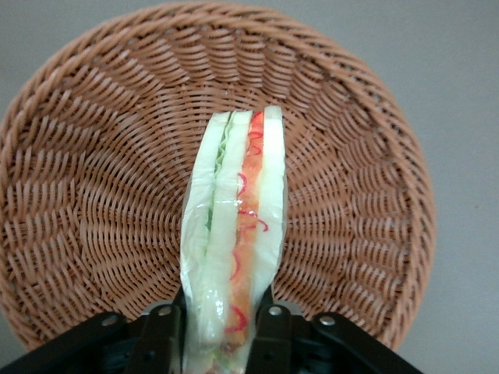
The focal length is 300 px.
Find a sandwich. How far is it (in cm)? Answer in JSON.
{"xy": [234, 234], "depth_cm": 13.6}
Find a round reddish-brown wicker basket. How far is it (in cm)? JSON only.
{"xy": [94, 179], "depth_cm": 23.5}
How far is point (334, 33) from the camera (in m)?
0.231
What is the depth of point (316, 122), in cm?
22.2
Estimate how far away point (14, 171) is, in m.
0.195
